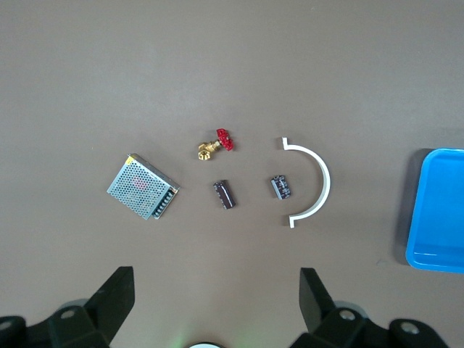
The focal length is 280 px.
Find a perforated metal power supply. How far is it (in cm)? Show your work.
Position in the image: (141, 186)
Edges: (119, 171), (167, 205)
Span in pixels = sqrt((167 - 119)^2 + (205 - 171)^2) = 59 px
Actual span: about 12.7 cm
Distance from the camera = focal length * actual span / span in pixels = 280 * 12.7 / 59 = 60.3 cm
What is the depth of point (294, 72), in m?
0.586
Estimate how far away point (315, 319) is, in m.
0.121
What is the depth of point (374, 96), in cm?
58.3
